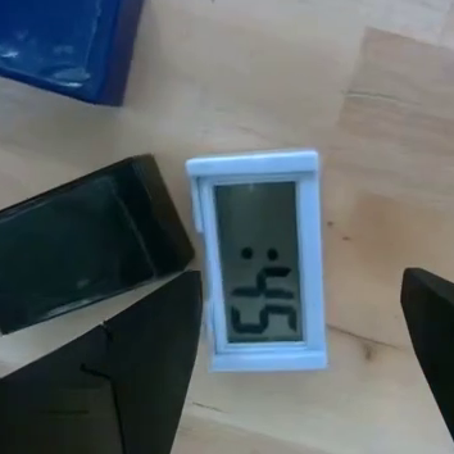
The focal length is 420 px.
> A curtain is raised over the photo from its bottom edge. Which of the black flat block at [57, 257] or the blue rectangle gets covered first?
The black flat block
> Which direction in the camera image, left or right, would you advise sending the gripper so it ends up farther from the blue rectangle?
Right
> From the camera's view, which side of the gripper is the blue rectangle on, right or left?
Left
